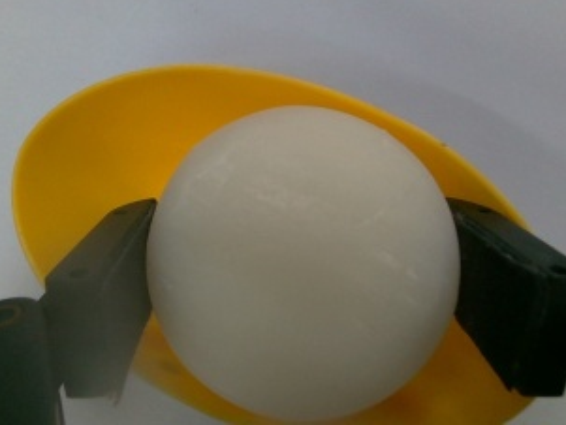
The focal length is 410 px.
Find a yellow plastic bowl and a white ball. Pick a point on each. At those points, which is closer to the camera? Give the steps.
Yellow plastic bowl: pixel (104, 149), depth ≈ 11.2 cm
White ball: pixel (303, 264), depth ≈ 7.4 cm
Comparison: 7.4 < 11.2
Closer to the camera: white ball
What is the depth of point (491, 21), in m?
0.15
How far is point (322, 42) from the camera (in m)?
0.16
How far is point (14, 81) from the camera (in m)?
0.17
